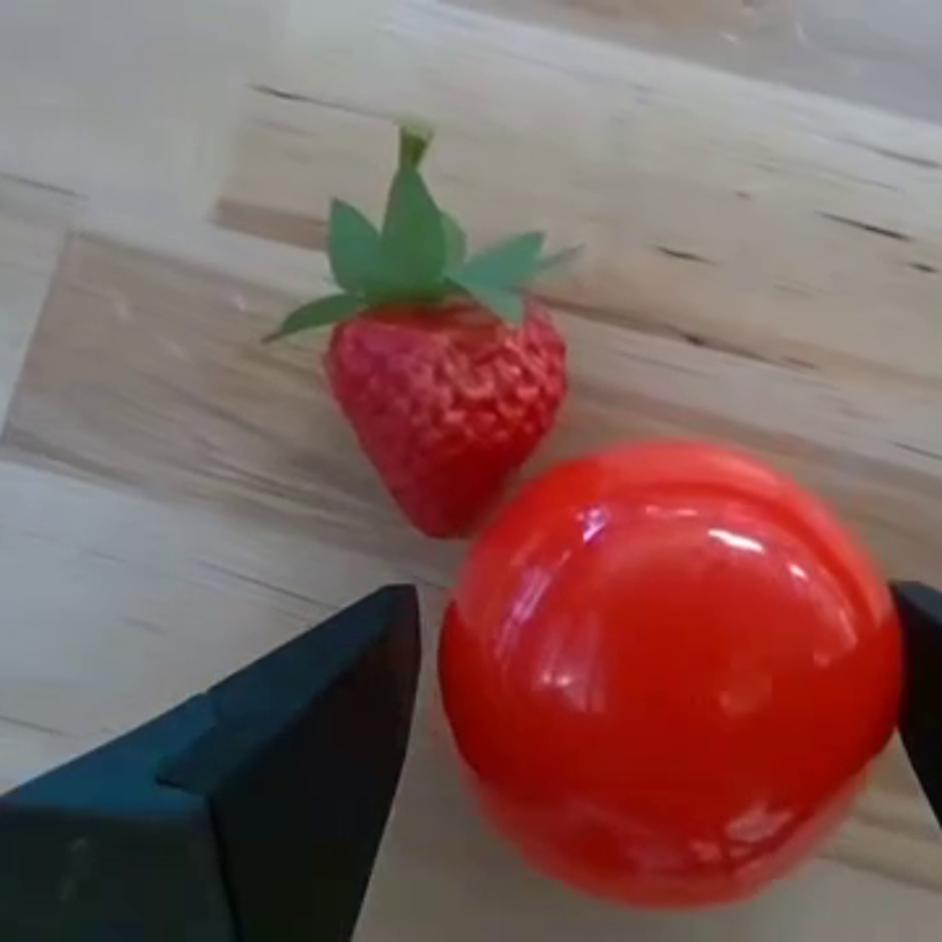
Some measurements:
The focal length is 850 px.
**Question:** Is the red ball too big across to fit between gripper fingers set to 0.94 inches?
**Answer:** yes

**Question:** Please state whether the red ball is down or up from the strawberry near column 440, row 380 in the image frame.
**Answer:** down

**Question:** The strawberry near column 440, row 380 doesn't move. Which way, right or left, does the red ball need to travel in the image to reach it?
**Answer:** left

